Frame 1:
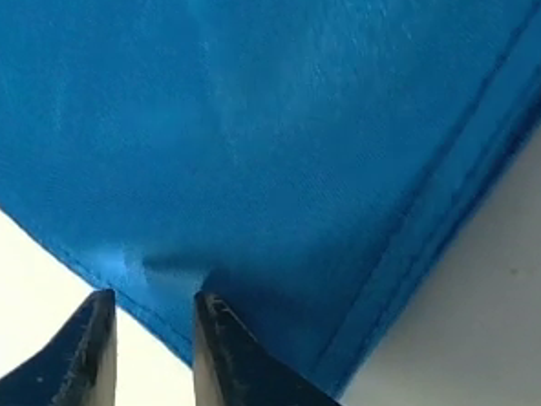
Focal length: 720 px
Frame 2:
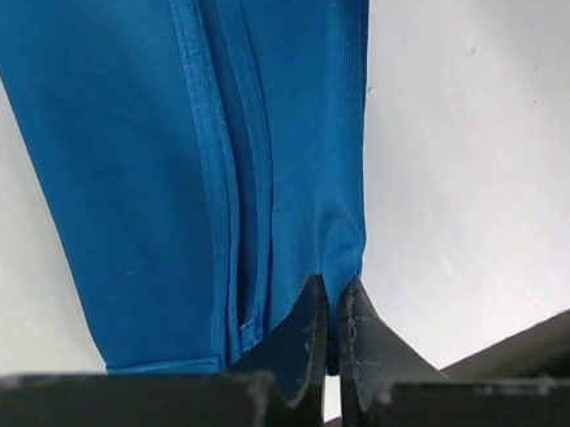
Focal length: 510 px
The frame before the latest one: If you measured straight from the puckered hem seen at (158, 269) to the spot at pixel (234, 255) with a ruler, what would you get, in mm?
25 mm
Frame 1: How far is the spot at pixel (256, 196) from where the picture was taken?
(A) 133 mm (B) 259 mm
(A) 133 mm
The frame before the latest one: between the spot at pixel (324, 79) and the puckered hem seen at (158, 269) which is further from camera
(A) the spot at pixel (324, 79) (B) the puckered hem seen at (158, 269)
(B) the puckered hem seen at (158, 269)
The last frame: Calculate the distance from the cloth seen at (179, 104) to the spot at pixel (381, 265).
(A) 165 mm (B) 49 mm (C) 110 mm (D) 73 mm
(C) 110 mm
